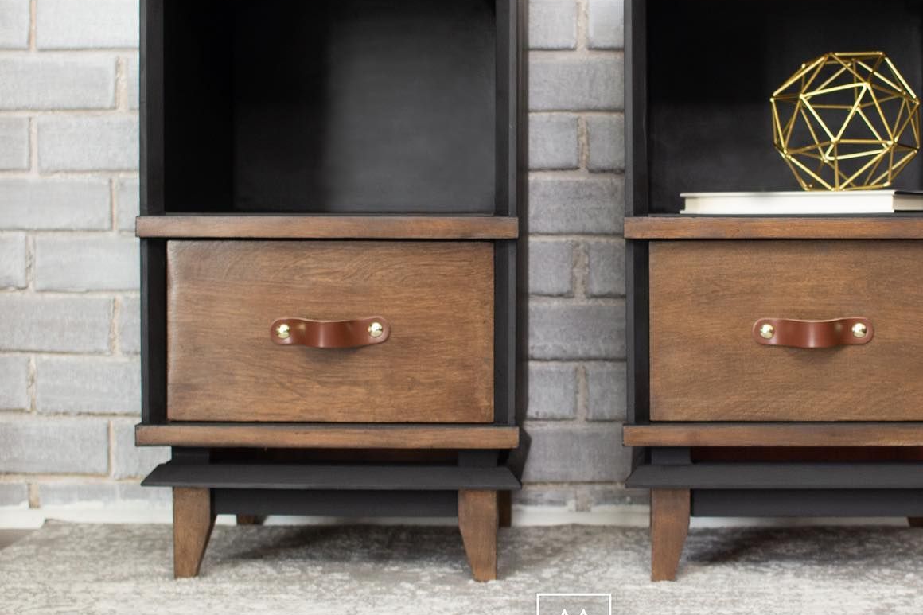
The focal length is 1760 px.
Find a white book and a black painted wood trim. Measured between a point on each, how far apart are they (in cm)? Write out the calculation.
White book: pixel (816, 201), depth ~ 187.0 cm
Black painted wood trim: pixel (328, 475), depth ~ 186.0 cm
Difference across the image ~ 59.2 cm
Depth difference = 187.0 - 186.0 = 1.0 cm
Straight-line distance = sqrt(difference across the image**2 + depth difference**2) = sqrt(59.2**2 + 1.0**2) = 59.2 cm
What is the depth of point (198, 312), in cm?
185.7
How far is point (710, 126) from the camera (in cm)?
214.5
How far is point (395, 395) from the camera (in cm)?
185.2
